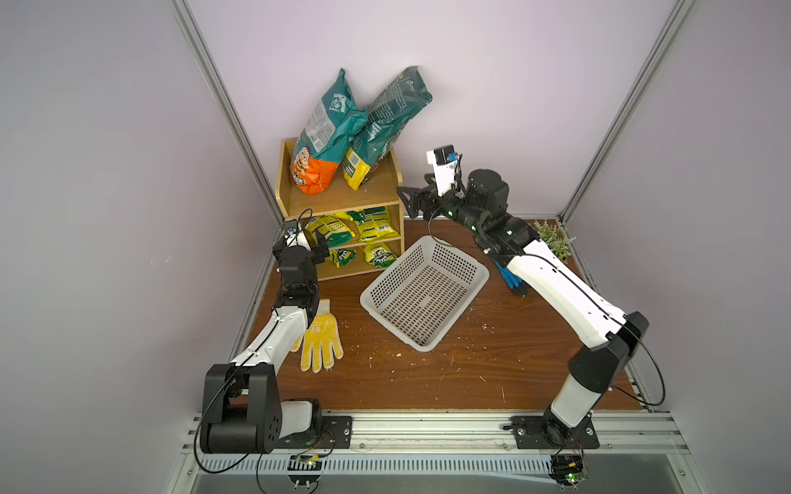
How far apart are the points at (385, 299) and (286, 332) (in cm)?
45.6
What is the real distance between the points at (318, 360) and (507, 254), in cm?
64.1
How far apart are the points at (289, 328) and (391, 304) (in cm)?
45.8
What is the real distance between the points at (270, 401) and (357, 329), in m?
0.506
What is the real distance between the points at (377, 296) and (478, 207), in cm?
51.8
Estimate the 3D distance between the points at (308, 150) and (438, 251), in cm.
52.6
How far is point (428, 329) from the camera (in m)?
0.920
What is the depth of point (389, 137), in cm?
75.6
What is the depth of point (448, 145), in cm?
56.4
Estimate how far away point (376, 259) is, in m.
1.054
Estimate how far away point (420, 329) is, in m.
0.921
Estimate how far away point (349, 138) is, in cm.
80.3
